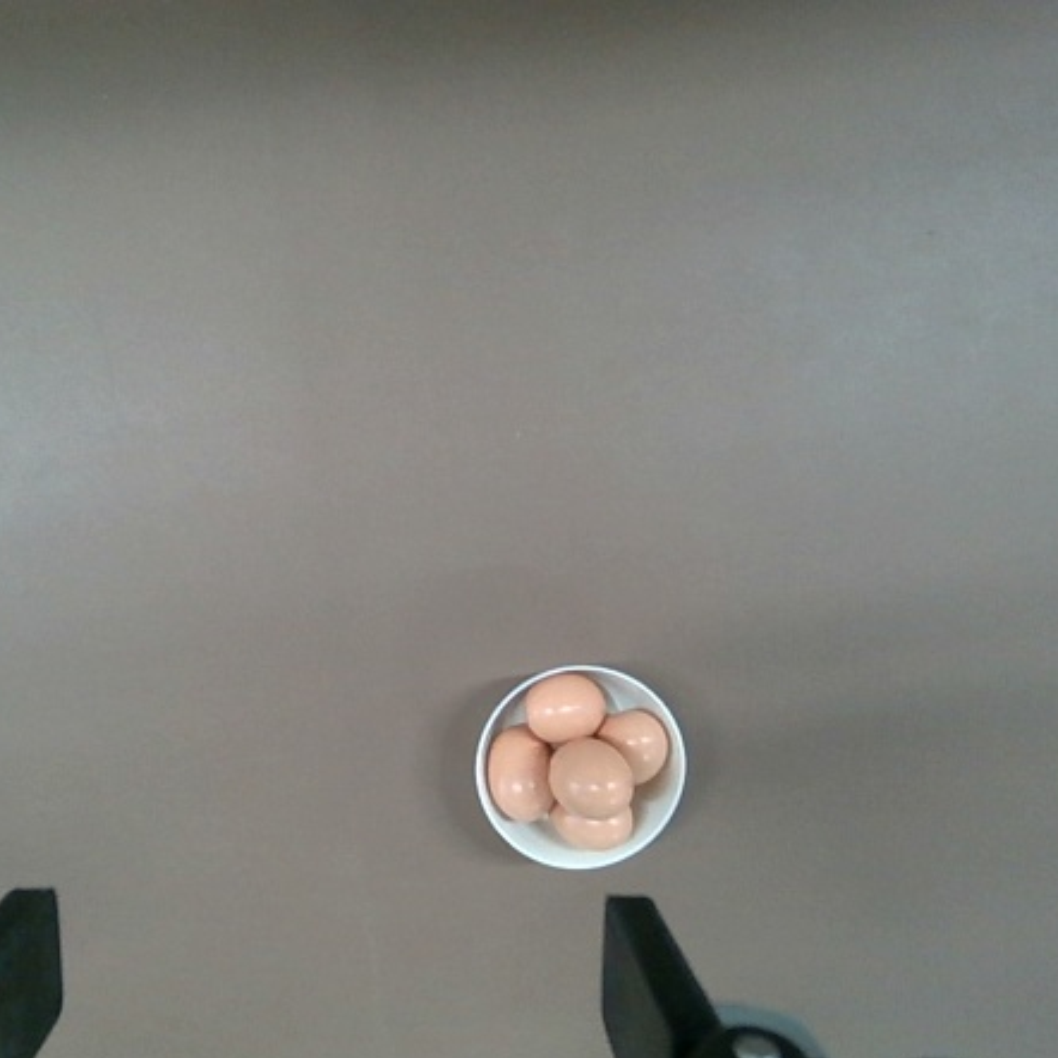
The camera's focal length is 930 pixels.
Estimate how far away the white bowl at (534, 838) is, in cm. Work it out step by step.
Physical span ≈ 12.1 cm
Edges: (475, 767), (685, 767)
Span in pixels = 685 − 475 = 210 px
Depth = focal length × physical span ÷ span in pixels = 930 × 12.1 ÷ 210 = 53.6 cm
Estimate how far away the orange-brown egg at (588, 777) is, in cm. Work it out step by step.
Physical span ≈ 4.3 cm
Edges: (549, 777), (630, 777)
Span in pixels = 630 − 549 = 81 px
Depth = focal length × physical span ÷ span in pixels = 930 × 4.3 ÷ 81 = 49.4 cm
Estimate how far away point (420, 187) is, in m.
0.537
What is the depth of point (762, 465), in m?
0.551
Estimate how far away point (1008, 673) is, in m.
0.562
